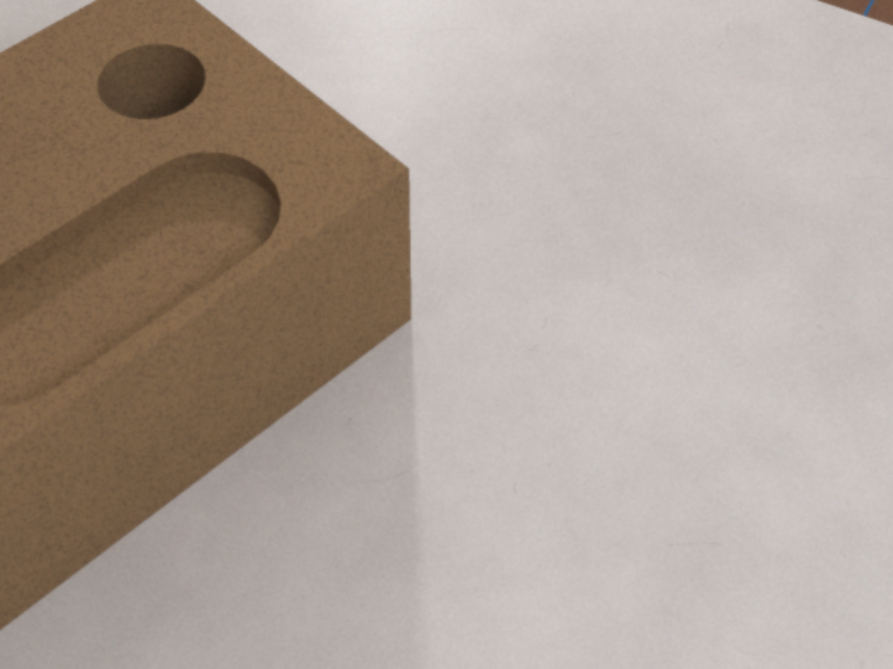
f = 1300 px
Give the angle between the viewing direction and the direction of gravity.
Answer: 36 deg.
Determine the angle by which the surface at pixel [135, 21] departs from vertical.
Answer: 90 deg.
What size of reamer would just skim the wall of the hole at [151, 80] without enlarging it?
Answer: 3.0 centimeters.
